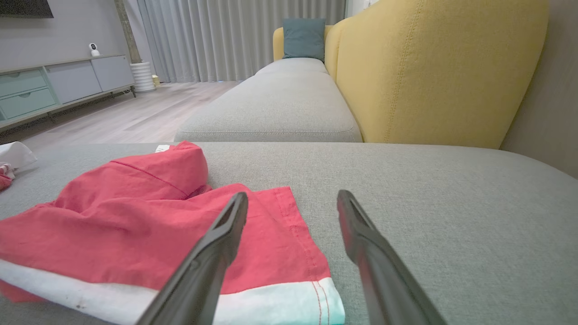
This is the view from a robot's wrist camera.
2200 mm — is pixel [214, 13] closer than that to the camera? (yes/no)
No
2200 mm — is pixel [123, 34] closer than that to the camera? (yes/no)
No
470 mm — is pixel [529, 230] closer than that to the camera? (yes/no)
Yes
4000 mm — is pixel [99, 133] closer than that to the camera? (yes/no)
Yes
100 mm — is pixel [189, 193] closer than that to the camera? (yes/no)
No
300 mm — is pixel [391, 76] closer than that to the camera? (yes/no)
No
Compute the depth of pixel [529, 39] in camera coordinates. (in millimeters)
Roughly 398 mm.
